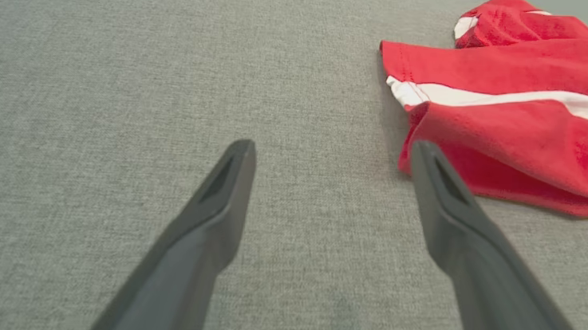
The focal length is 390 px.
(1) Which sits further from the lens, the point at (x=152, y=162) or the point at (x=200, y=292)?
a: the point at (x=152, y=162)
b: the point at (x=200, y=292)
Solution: a
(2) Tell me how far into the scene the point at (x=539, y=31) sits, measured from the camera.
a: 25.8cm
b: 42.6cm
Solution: a
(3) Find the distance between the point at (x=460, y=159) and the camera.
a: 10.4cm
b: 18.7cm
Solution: b
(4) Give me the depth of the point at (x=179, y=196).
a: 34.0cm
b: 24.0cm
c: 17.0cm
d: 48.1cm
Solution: c
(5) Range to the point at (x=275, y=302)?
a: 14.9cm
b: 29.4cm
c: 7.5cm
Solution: a
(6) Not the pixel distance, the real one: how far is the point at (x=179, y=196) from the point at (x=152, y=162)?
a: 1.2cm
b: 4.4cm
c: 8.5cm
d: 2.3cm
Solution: d
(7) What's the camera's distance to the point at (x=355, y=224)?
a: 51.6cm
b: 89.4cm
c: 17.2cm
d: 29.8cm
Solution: c
